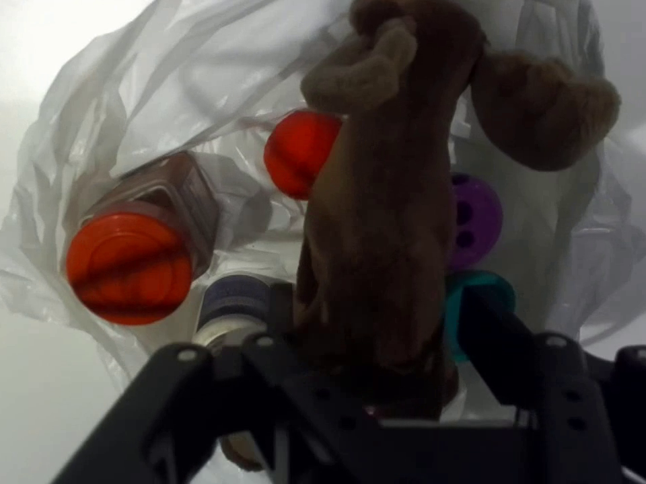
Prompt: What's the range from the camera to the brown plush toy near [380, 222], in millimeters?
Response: Around 158 mm

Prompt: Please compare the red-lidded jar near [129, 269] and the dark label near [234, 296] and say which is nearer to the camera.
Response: The red-lidded jar

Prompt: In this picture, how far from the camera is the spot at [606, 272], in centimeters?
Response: Around 22.6 cm

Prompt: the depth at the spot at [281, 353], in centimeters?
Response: Around 11.8 cm

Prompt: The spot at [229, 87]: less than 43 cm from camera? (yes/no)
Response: Yes

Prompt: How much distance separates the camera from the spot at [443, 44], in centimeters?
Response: Around 15.7 cm

